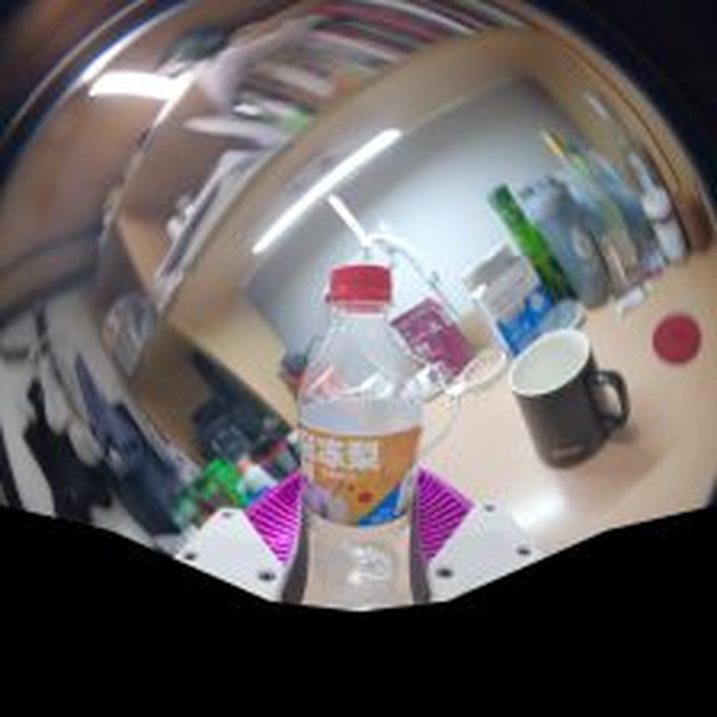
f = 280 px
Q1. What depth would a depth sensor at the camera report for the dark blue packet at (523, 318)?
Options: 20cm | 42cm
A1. 42cm

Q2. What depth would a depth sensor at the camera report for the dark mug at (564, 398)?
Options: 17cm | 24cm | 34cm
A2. 17cm

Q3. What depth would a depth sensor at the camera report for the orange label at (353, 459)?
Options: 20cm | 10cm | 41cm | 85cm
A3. 10cm

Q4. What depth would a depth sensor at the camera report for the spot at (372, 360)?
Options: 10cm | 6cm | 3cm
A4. 10cm

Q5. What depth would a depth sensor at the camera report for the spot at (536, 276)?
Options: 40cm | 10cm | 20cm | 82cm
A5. 40cm

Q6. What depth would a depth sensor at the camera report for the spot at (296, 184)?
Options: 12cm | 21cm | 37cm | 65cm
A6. 37cm

